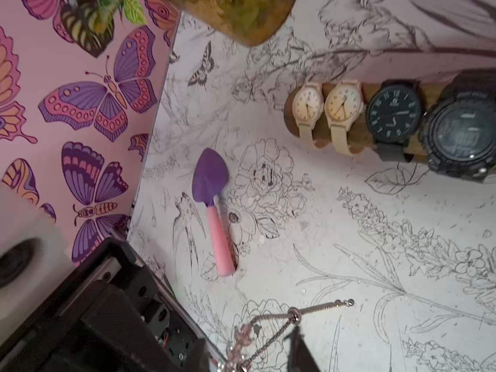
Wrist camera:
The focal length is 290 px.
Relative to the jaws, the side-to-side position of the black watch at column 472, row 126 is fourteen centimetres right.
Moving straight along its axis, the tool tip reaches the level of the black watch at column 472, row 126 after twelve centimetres.
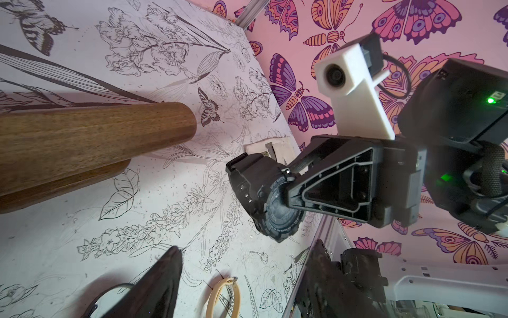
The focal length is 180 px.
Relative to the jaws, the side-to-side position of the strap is two centimetres left.
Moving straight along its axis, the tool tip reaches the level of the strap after ten centimetres.
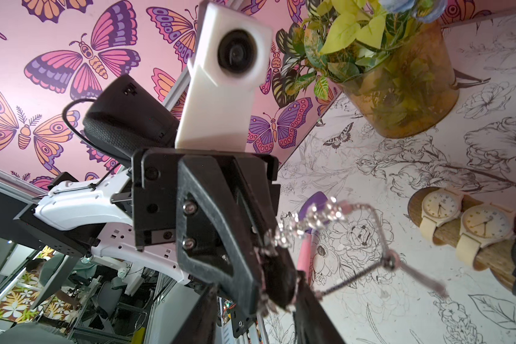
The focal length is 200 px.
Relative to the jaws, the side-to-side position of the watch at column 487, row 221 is twenty-one centimetres right.
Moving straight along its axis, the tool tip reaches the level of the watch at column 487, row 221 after nine centimetres.
